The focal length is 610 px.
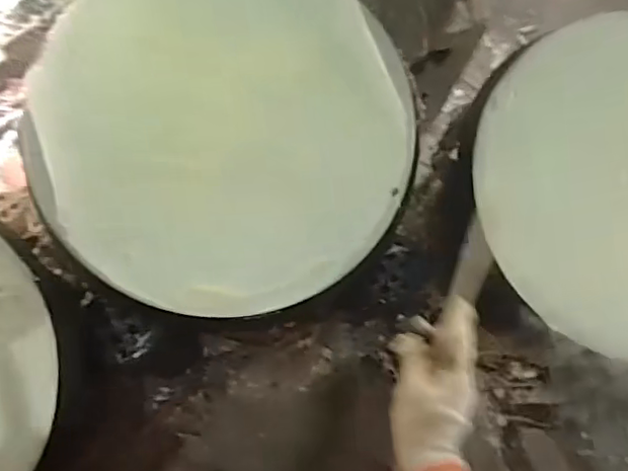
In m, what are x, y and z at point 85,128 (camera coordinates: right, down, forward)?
(-0.226, -0.101, 0.635)

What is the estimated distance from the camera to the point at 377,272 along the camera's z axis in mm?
875

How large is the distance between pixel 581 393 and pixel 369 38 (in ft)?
2.54

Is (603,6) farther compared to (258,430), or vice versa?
(603,6)

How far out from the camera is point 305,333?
1382 mm

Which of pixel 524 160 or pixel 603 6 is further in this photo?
pixel 603 6

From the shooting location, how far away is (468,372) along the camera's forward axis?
0.57 m

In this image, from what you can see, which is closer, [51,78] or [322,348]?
[51,78]

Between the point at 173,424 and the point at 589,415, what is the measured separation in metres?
0.84

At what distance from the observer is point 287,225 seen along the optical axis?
0.66 metres

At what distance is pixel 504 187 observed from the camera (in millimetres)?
645

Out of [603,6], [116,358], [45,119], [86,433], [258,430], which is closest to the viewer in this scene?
[45,119]

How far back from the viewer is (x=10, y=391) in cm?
57.3

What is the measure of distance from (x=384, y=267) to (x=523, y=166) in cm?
28.1

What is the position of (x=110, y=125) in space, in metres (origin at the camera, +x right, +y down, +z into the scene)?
(-0.203, -0.105, 0.641)

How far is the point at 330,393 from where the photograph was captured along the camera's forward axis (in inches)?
53.07

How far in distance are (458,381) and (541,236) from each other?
0.584ft

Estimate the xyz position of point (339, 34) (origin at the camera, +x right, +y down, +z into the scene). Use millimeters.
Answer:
(26, -197, 666)

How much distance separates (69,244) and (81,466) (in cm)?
39.9

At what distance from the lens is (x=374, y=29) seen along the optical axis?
0.68 metres

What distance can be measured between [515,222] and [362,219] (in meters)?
0.16

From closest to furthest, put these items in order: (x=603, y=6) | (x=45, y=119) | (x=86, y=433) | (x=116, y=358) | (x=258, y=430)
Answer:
(x=45, y=119) < (x=116, y=358) < (x=86, y=433) < (x=258, y=430) < (x=603, y=6)

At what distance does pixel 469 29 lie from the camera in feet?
4.02
